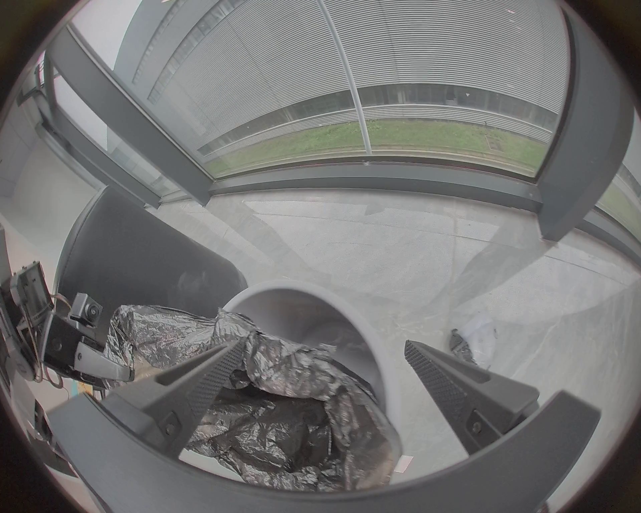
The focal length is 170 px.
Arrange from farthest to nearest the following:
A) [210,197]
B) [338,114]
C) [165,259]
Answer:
[210,197] → [338,114] → [165,259]

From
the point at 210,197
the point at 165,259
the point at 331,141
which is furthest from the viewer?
the point at 210,197

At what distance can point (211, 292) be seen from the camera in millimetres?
353

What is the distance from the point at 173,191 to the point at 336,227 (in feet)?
5.20

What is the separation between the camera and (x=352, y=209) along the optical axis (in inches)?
18.20

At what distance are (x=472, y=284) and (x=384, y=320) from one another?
204mm

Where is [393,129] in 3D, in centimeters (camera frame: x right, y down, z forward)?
(18.6, -32.1, 35.3)

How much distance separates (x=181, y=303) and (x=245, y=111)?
22.59 inches

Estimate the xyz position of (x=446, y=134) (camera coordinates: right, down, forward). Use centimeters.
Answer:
(30.3, -29.2, 29.7)

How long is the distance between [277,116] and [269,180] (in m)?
0.24

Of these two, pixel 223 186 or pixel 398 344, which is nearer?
pixel 398 344

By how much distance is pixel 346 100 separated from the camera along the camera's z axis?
326 mm

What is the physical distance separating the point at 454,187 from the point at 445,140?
0.12m

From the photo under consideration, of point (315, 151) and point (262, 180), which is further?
point (262, 180)

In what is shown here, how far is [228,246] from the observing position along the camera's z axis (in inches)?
24.22

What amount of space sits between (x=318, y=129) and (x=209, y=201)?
75.1cm

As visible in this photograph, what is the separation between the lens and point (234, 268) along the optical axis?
0.48m

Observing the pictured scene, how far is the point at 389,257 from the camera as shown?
37.8 centimetres

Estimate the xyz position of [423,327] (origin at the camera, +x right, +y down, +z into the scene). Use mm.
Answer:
(209, 138, 302)

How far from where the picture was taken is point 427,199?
15.23 inches

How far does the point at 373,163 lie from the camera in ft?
1.46

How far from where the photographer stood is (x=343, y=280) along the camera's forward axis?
0.40 meters

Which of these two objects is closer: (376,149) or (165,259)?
(165,259)
